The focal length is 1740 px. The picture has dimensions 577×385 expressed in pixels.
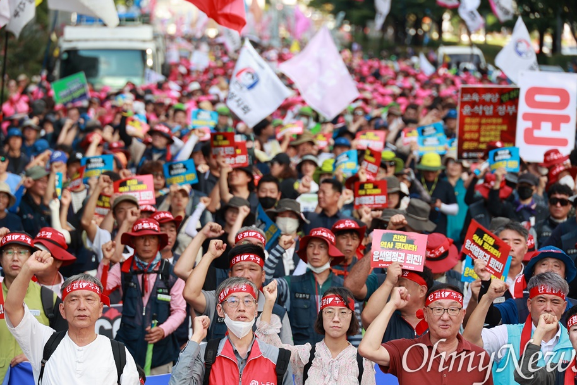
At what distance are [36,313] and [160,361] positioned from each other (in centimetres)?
153

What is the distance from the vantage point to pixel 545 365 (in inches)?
379

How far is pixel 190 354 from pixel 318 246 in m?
3.22

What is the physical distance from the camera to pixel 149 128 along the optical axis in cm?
2533

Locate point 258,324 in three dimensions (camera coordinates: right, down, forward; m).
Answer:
(-0.18, 0.79, 10.51)

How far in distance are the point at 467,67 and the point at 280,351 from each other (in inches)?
2306

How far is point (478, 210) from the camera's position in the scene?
62.2 ft

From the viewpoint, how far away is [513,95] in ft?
78.1

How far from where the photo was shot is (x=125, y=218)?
15.6 meters

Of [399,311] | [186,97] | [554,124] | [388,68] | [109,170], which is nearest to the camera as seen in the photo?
[399,311]

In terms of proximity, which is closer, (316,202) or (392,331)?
(392,331)

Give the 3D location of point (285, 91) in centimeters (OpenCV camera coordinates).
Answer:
(-4, -140, 2417)

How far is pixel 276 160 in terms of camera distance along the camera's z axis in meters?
20.8

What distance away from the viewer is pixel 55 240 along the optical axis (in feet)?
42.6

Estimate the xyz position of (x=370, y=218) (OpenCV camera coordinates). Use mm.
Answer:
(748, 233, 15869)

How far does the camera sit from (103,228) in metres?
16.4

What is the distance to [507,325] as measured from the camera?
418 inches

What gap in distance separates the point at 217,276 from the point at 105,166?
6.60m

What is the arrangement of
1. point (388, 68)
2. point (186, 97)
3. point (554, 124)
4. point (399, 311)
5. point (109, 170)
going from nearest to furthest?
point (399, 311), point (109, 170), point (554, 124), point (186, 97), point (388, 68)

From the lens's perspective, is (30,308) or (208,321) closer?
(208,321)

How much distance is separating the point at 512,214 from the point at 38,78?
40.2 metres

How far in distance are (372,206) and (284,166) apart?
3.50 m

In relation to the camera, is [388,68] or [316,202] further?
[388,68]
